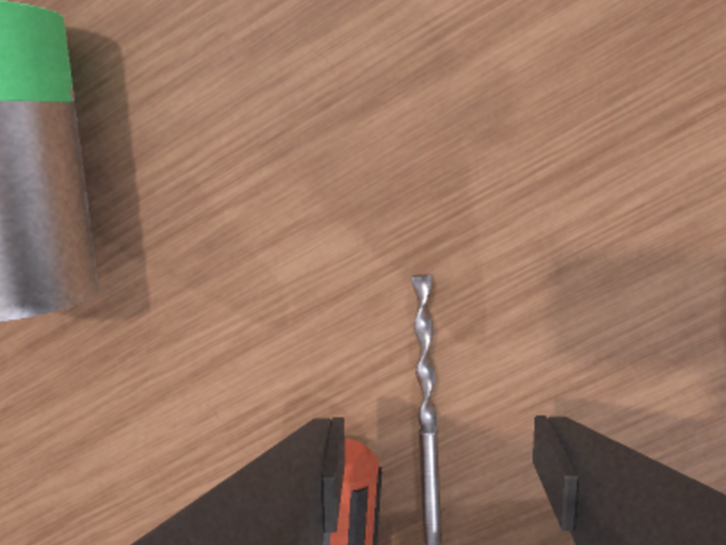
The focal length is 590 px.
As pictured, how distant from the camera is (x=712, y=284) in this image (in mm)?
130

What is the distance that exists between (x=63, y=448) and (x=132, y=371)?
32mm

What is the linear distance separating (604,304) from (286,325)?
7.6 centimetres

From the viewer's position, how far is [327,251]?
0.14 meters

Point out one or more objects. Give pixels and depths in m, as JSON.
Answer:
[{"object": "battery", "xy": [6, 165], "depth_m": 0.115}]

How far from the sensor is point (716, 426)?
138 millimetres

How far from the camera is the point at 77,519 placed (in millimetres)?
170

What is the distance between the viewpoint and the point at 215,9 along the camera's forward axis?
0.427ft

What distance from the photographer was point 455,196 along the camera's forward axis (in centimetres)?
13.3

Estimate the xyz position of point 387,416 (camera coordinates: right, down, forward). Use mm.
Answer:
(6, 36, 149)

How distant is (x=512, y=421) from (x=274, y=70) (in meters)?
0.10

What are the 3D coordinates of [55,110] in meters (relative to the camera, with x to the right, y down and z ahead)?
(-0.062, -0.033, 0.122)

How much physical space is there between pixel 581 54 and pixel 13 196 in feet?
0.39

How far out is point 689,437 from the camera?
140mm

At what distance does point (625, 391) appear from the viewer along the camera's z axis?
0.14 metres
